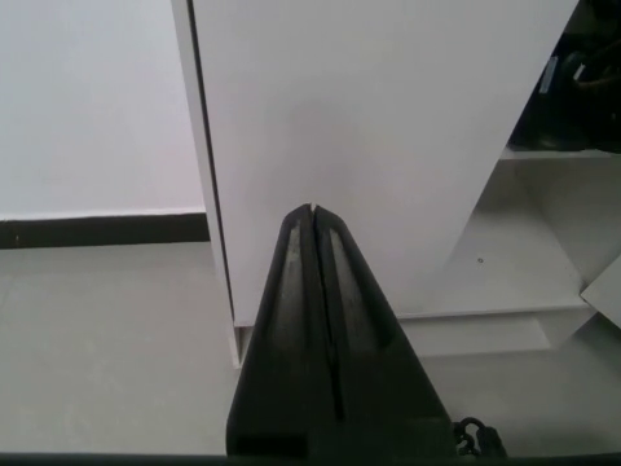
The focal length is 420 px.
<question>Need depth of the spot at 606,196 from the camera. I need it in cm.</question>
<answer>about 48.0 centimeters</answer>
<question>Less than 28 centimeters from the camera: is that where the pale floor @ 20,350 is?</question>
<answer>no</answer>
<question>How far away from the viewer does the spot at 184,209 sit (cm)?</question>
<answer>about 60.4 centimeters</answer>
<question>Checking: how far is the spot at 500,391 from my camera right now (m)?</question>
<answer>about 0.544 meters</answer>
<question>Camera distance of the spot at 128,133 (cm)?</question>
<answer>about 50.9 centimeters</answer>
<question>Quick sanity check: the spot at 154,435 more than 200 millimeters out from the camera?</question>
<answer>yes</answer>
